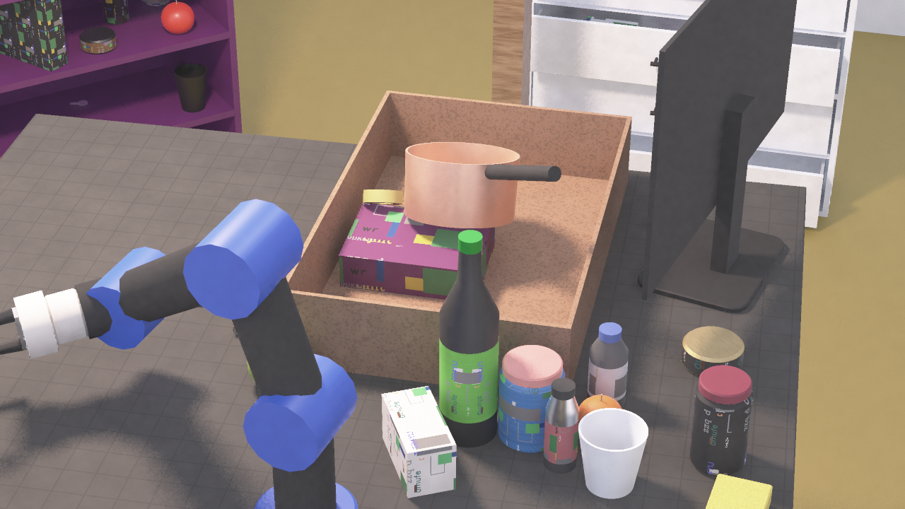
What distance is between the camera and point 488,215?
8.656 feet

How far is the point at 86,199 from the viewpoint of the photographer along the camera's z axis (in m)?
2.886

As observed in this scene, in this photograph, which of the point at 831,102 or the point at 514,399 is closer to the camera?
the point at 514,399

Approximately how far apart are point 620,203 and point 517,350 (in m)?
0.587

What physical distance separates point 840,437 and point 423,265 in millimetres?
1470

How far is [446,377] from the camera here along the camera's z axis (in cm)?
231.7

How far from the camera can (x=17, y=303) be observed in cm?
234.7

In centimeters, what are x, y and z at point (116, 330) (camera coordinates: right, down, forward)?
(-44.0, 10.0, 237.6)

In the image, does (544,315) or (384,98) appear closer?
(544,315)

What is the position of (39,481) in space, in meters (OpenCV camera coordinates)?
(-0.524, 0.287, 2.302)

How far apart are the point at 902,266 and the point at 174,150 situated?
2.016 metres

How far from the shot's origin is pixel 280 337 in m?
2.046

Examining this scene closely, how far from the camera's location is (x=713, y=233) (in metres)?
2.668

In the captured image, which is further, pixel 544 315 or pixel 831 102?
pixel 831 102

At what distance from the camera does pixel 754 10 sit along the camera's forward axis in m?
2.570

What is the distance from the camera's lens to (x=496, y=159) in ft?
9.035

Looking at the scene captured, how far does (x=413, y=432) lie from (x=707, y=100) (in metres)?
0.617
